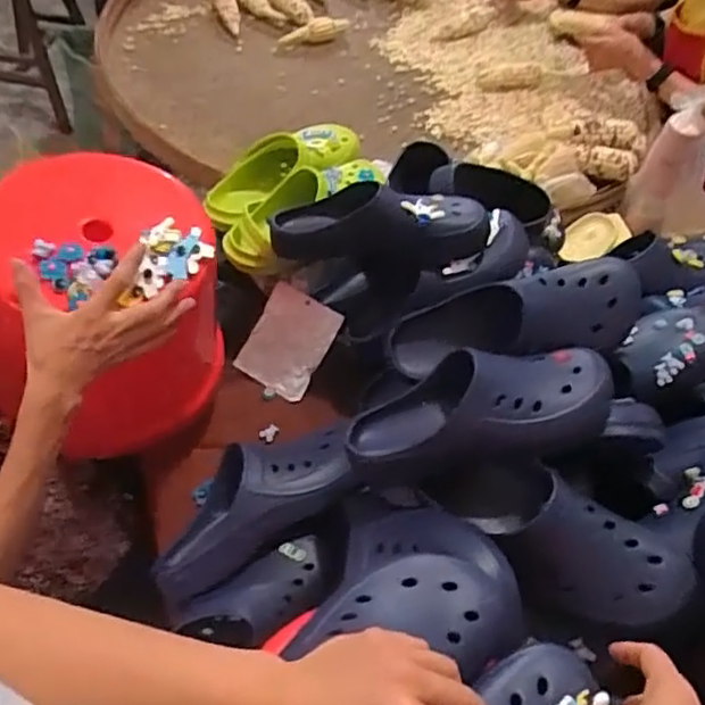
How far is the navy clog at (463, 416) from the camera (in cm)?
76.6
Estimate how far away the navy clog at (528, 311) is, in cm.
84.4
